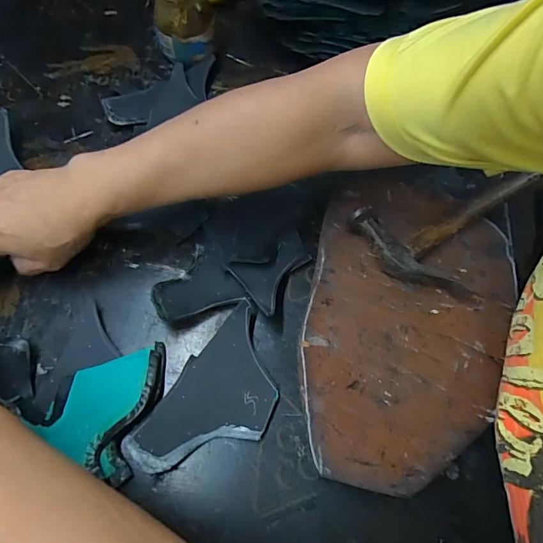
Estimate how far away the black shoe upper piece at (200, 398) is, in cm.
30.5
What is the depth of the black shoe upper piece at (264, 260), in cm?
34.5
